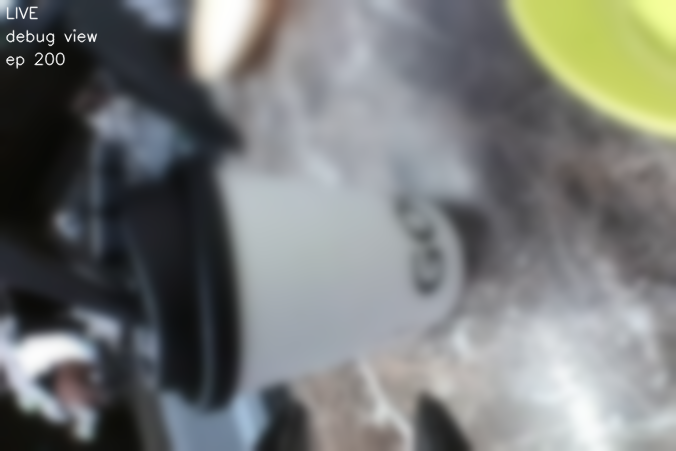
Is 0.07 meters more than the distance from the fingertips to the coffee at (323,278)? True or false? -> True
